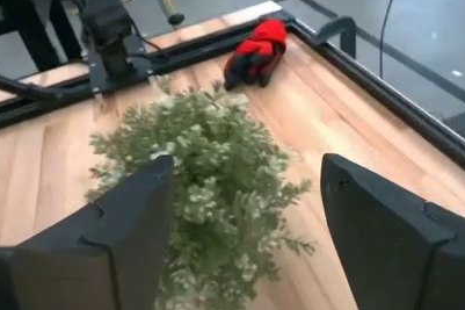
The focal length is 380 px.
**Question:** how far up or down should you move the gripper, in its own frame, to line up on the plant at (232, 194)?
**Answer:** Move 0.099 metres down.

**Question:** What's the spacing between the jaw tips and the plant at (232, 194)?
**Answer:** Distance is 0.168 metres.

